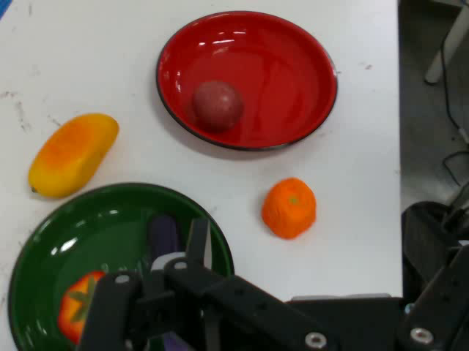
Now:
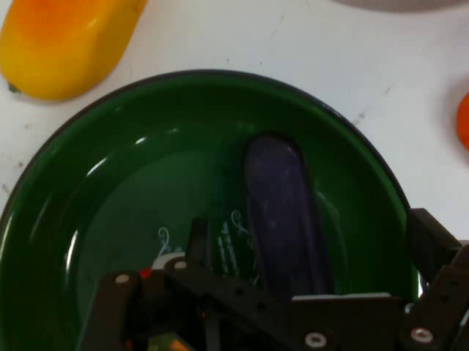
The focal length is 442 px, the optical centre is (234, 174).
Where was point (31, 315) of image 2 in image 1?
[28, 305]
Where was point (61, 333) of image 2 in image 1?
[42, 318]
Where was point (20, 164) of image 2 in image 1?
[29, 231]
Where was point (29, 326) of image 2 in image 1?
[26, 310]
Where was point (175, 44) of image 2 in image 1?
[121, 172]
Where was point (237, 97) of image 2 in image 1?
[149, 196]
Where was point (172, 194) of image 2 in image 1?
[111, 246]
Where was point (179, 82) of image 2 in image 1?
[120, 188]
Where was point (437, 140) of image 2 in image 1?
[251, 221]
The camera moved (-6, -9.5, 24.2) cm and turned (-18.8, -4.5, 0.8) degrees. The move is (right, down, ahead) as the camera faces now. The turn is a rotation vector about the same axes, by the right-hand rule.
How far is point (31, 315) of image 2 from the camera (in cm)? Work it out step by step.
Same point in image 1: (28, 305)
Lens distortion: small
Corrected for the turn = (28, 305) rotated by (18.8, 4.5, -0.8) degrees = (77, 157)
Shift in y = 157 − 315 = -158 px
Pixels from centre = 157 − 174 = -17 px
Depth = (focal length × move down − pixels from centre × move ahead) / shift = (442 × (-9.5) − (-17) × 24.2) / (-158) = (-4199 − (-411.4)) / (-158) = -3787.6 / (-158) = 24.0 cm
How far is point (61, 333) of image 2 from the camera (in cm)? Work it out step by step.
Same point in image 1: (42, 318)
Lens distortion: small
Corrected for the turn = (42, 318) rotated by (18.8, 4.5, -0.8) degrees = (91, 168)
Shift in y = 168 − 333 = -165 px
Pixels from centre = 168 − 174 = -6 px
Depth = (focal length × move down − pixels from centre × move ahead) / shift = (442 × (-9.5) − (-6) × 24.2) / (-165) = (-4199 − (-145.2)) / (-165) = -4053.8 / (-165) = 24.6 cm
